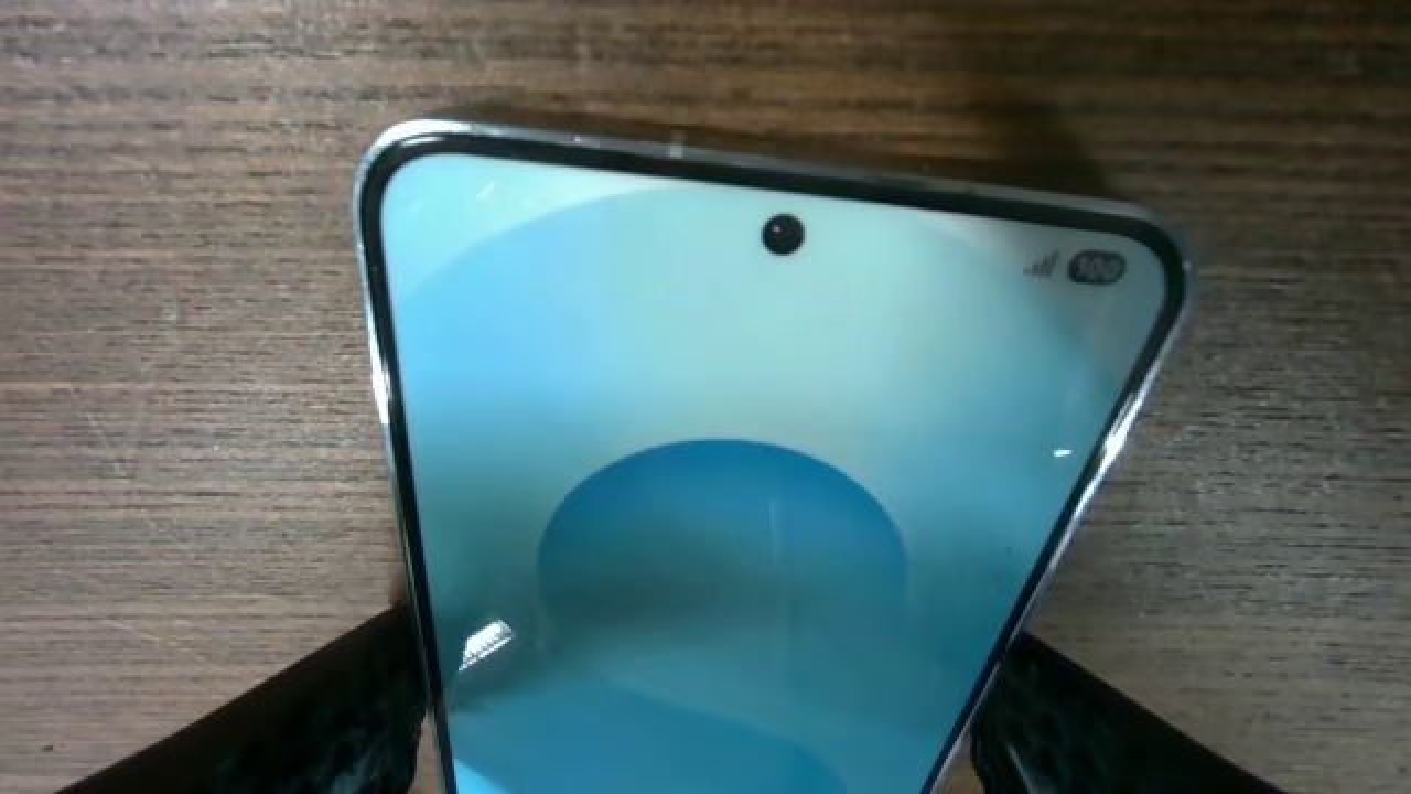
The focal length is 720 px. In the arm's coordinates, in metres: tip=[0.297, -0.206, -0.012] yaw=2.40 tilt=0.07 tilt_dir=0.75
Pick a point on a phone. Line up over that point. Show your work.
Phone: at (761, 376)
Where the gripper would land: (700, 652)
Error right in the image ≈ 0.005 m
Error up in the image ≈ 0.047 m
Image right, in the arm's axes = (cos(yaw), sin(yaw)) = (cos(2.40), sin(2.40)) = (-0.737, 0.675)
Image up, in the arm's axes = (-sin(yaw), cos(yaw)) = (-0.675, -0.737)
Move = error right × image right + error up × image up = 0.005 × (-0.737, 0.675) + 0.047 × (-0.675, -0.737) = (-0.035, -0.031) m
Target = tip + move = (0.297, -0.206) + (-0.035, -0.031) = (0.262, -0.237) m
Length of the move = √((-0.035)² + (-0.031)²) = 0.047 m
Lined up to begin with (within 0.02 m)? 0.047 ≥ 0.02, so no
